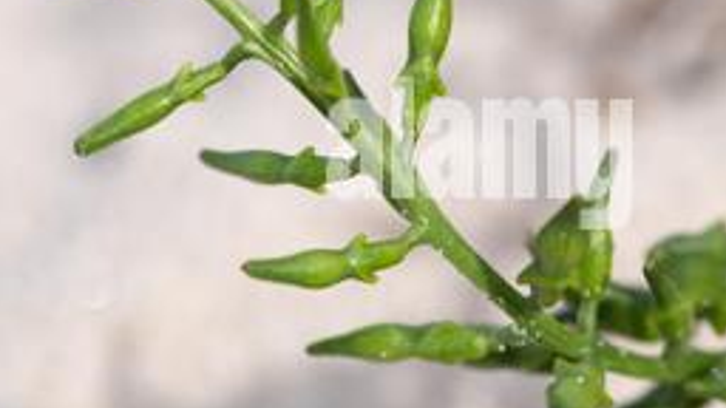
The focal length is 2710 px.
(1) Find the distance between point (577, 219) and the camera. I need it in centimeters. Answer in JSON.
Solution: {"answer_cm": 27.8}
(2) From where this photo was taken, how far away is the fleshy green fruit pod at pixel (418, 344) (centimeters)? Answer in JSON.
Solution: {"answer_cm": 28.2}
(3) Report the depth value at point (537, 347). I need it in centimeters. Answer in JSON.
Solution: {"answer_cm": 28.4}
